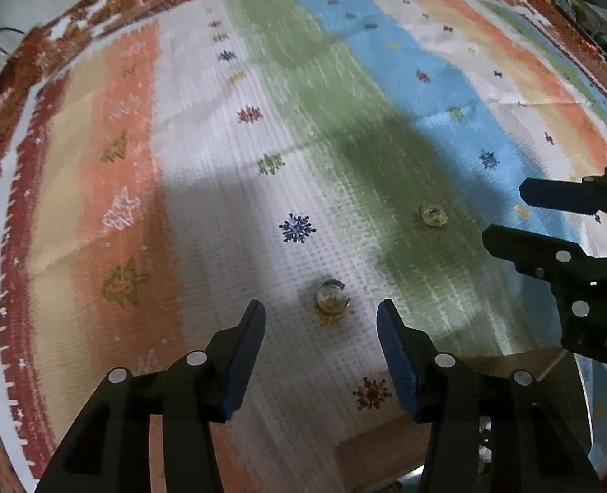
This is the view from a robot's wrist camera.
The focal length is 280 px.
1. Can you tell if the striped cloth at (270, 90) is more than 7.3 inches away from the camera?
yes
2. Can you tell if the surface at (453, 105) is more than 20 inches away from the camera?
no
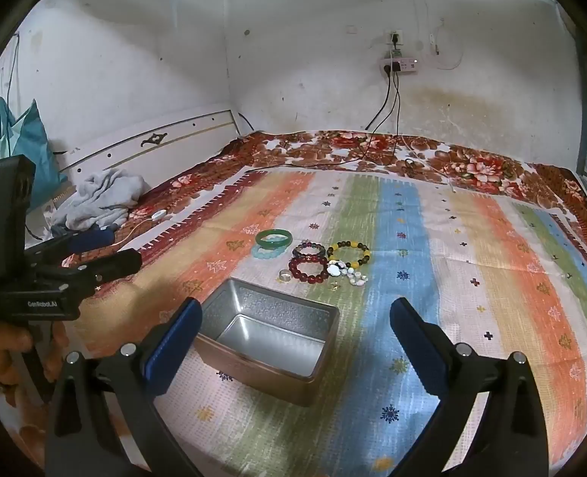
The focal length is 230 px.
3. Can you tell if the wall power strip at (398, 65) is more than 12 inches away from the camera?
yes
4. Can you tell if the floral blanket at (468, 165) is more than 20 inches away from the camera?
yes
